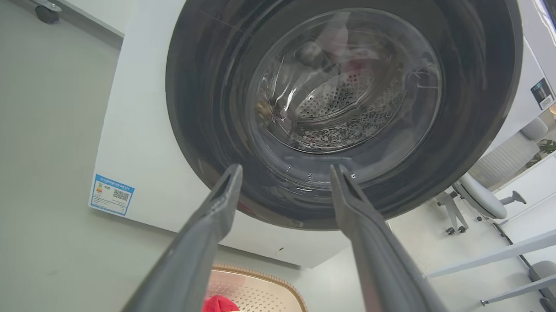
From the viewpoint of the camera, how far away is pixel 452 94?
0.327 metres

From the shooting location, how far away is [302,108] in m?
0.404

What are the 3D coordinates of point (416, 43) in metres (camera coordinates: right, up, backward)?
(0.191, 0.156, -0.304)

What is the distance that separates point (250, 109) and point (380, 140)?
0.250 metres

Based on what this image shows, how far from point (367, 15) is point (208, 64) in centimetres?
21.3

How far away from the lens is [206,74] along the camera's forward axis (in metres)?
0.311

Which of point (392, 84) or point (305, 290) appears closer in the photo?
point (392, 84)

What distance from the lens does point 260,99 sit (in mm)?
366

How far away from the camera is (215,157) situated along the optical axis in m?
0.401

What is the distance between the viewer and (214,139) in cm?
37.8

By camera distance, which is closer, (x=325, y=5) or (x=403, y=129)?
(x=325, y=5)

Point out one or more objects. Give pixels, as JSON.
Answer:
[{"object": "red cloth", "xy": [218, 305]}, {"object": "blue label", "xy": [112, 195]}]

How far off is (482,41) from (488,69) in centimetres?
4.1

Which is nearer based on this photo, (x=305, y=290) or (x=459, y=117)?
(x=459, y=117)

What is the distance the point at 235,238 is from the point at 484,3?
2.130ft

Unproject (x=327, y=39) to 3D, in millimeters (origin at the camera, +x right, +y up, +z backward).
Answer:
(69, 164, -316)

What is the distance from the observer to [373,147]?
1.403ft

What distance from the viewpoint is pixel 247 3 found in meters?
0.255
